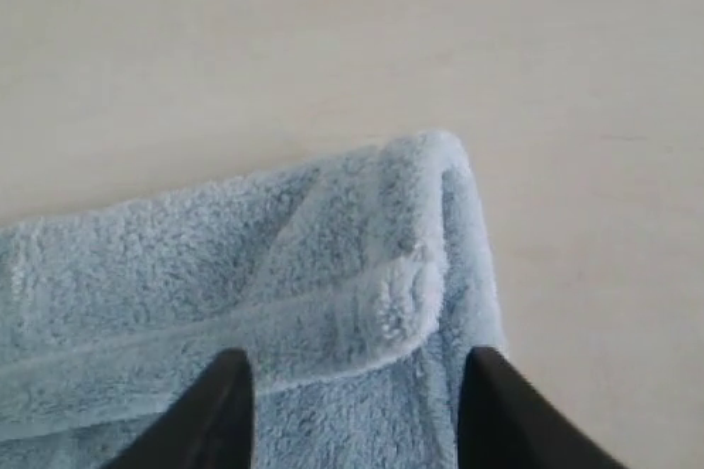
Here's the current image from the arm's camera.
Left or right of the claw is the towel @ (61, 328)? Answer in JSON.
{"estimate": "left"}
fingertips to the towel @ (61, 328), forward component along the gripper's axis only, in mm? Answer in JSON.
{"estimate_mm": 73}
